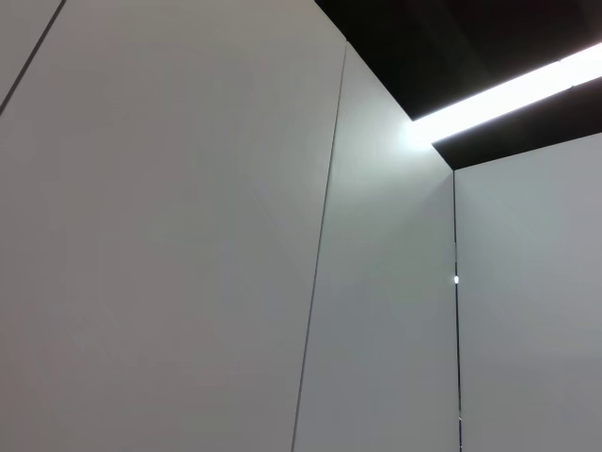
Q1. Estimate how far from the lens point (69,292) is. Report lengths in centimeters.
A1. Approximately 45.0 cm.

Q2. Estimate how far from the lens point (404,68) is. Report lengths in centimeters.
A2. Approximately 321.2 cm.

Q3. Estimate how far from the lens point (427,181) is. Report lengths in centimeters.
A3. Approximately 106.5 cm.

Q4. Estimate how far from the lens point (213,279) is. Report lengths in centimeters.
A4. Approximately 56.8 cm.

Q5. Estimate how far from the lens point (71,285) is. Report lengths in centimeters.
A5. Approximately 45.3 cm.

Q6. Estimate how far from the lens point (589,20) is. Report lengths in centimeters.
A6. Approximately 272.7 cm.

